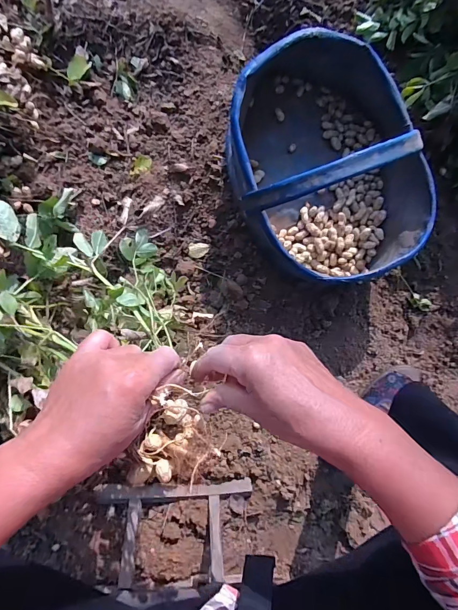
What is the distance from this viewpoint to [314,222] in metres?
0.639

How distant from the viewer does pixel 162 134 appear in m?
0.629

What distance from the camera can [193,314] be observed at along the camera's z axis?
43.7 cm

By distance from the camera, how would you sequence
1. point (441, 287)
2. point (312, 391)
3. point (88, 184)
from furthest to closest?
point (441, 287), point (88, 184), point (312, 391)

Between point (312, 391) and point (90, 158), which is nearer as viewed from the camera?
point (312, 391)

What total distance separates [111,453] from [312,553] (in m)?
0.668

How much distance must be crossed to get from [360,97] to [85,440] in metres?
0.674

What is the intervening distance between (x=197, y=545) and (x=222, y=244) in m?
0.569

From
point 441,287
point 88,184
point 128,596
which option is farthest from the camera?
point 441,287

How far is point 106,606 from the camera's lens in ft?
1.161

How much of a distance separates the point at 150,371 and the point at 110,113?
57.5 centimetres

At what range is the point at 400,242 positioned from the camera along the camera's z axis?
23.56 inches

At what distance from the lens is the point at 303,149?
62.4 cm

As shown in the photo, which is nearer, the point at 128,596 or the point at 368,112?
the point at 128,596

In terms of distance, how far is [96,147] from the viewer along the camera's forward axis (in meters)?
0.611

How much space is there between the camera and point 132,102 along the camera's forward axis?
2.139 ft

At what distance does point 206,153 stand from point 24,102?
11.54 inches

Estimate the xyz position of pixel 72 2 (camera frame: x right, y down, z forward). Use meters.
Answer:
(-0.278, -0.538, 0.620)

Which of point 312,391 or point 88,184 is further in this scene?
point 88,184

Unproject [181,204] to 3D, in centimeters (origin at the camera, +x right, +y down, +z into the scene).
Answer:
(-8.6, -18.2, 63.3)

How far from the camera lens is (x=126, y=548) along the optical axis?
0.580 metres

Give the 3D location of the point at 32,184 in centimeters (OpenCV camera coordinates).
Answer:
(-31.7, -19.6, 56.5)

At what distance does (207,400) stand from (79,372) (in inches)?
4.05
